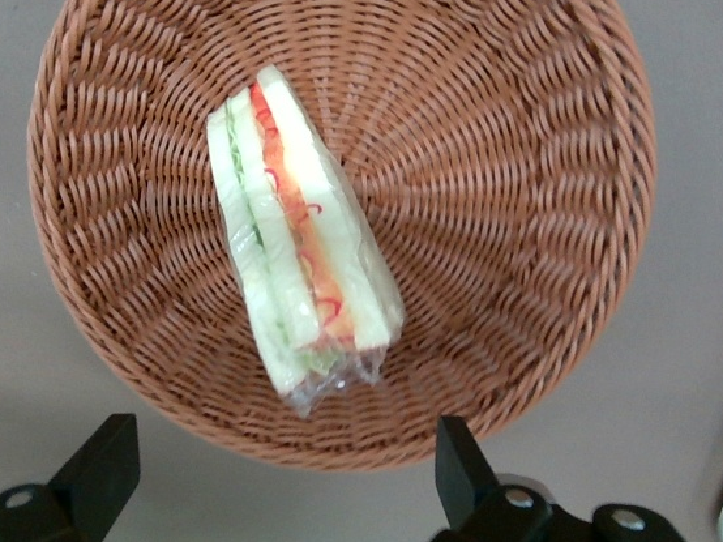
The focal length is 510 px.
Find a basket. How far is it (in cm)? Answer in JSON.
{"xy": [469, 75], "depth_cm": 25.7}
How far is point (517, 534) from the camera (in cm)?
9.3
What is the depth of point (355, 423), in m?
0.288
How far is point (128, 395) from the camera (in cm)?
33.7
